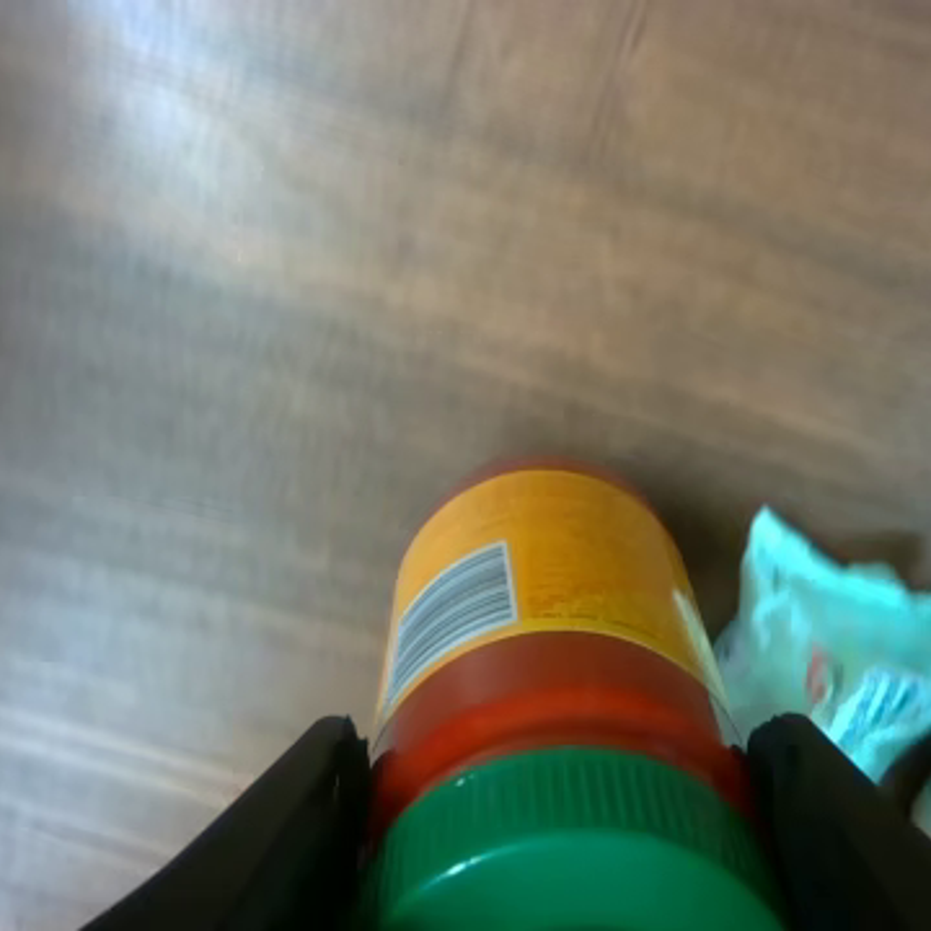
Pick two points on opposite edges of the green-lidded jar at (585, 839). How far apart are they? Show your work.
Actual size: about 3.3 cm
Endpoints: (384, 839), (753, 839)
Apparent size = 753 - 384 = 369 px
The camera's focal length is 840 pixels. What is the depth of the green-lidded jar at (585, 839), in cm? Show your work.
Depth = focal length * actual size / apparent size = 840 * 3.3 / 369 = 7.5 cm
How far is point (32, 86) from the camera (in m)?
0.20
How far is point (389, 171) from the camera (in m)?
0.21
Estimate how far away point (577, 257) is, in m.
0.21
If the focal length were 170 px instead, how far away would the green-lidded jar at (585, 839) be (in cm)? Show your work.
Depth = focal length * actual size / apparent size = 170 * 3.3 / 369 = 1.5 cm
